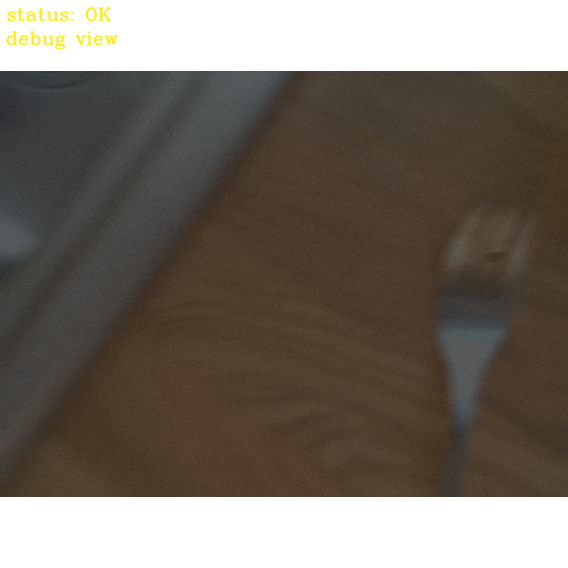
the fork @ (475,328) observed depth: 8.8 inches
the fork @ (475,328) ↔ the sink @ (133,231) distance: 5.7 inches
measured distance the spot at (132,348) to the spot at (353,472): 4.2 inches
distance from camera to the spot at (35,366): 8.4 inches
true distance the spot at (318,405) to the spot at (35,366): 4.5 inches
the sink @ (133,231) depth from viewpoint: 8.4 inches
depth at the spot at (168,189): 8.4 inches
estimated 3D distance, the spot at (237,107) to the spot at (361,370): 4.6 inches
